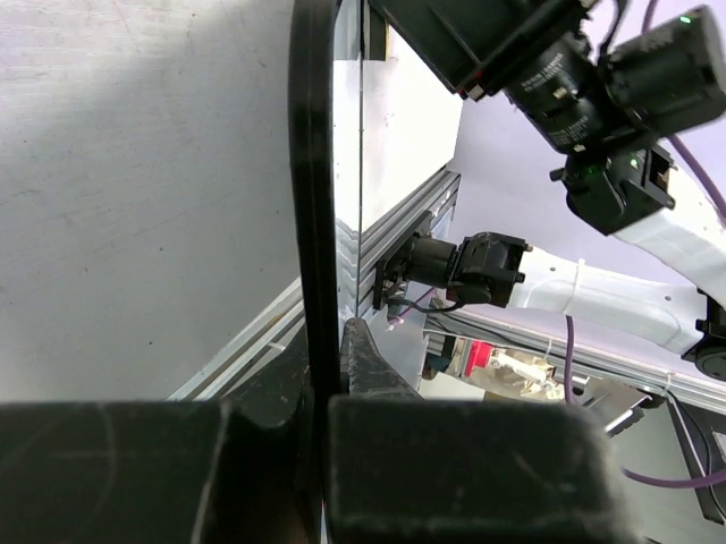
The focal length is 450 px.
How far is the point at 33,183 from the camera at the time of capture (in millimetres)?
141

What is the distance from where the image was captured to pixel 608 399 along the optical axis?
2.986 feet

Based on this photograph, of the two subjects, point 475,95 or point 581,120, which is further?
point 581,120

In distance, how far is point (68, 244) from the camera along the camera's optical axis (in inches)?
6.18

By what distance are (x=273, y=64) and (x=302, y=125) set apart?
0.206m

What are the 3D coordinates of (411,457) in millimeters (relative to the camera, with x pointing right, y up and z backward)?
(4, -13, -32)

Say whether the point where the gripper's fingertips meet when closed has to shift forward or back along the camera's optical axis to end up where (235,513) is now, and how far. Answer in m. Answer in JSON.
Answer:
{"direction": "back", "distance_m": 0.100}

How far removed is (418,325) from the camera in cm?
86.3

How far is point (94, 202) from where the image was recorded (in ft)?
0.533

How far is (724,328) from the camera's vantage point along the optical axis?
456 mm

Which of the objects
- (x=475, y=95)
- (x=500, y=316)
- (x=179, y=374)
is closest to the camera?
(x=179, y=374)

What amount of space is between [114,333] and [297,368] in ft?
0.412

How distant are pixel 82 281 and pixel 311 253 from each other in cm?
13.7

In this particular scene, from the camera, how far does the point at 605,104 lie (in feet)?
1.043

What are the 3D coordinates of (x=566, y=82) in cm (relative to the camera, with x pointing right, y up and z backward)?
(14.8, 13.5, -30.7)

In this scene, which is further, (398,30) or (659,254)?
(659,254)

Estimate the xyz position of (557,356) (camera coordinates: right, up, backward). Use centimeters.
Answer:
(39.4, -15.6, -86.0)

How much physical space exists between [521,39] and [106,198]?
255 millimetres

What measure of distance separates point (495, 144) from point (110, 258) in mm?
721

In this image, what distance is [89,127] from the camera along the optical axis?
0.153m

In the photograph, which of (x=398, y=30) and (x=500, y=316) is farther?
(x=500, y=316)

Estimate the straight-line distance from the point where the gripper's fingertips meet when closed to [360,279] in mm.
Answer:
325

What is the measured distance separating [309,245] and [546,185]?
795 millimetres

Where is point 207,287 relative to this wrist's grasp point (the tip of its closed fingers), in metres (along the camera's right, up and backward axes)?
(-0.073, 0.011, -0.086)

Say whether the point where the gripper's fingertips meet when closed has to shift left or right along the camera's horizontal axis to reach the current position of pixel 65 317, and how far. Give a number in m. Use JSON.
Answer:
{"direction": "left", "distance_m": 0.102}

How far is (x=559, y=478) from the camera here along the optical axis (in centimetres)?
3.1

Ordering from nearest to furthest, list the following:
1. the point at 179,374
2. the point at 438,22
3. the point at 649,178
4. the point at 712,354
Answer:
the point at 179,374 < the point at 438,22 < the point at 649,178 < the point at 712,354
